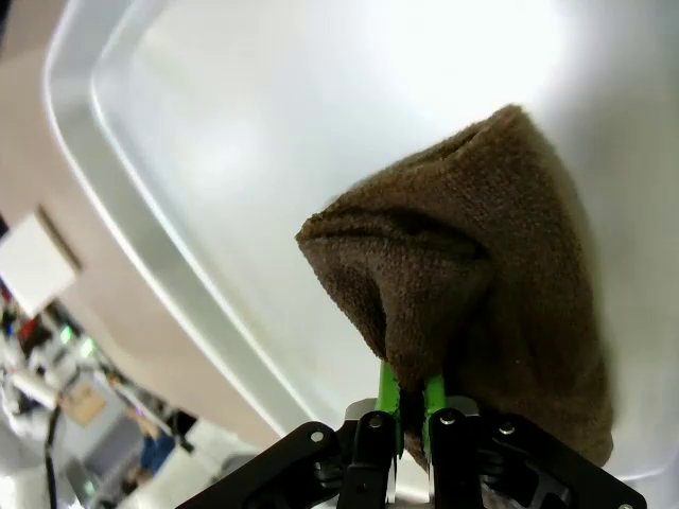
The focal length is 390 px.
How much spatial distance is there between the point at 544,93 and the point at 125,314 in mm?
475

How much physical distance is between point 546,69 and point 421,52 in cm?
3.4

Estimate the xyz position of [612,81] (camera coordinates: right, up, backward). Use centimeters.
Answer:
(6.8, 4.5, -6.9)

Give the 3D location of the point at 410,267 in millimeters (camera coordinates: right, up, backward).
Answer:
(22, 0, -109)

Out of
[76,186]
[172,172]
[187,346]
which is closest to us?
[172,172]

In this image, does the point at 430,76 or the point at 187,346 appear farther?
the point at 187,346

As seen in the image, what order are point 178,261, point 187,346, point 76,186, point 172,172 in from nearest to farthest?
point 172,172 < point 178,261 < point 76,186 < point 187,346

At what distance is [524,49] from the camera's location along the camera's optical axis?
77mm

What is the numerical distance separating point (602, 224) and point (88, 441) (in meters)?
4.768

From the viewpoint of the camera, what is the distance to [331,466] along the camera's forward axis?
9.3 cm

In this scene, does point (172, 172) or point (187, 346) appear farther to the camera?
point (187, 346)

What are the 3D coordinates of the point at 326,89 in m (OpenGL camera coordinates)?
(-0.002, 0.056, -0.114)

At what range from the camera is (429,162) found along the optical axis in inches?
4.11

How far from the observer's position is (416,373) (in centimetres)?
11.8

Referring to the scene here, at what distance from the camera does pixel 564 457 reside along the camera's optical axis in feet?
0.240

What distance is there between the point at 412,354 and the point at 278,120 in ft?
0.302

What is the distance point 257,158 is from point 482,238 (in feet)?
0.300

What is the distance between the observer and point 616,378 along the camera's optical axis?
0.121 metres

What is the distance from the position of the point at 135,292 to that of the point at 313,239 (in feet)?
0.947

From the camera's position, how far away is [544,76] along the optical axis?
79 mm

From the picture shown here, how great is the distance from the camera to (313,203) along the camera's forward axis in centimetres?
14.9

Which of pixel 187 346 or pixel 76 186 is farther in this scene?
pixel 187 346

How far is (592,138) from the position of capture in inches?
3.21
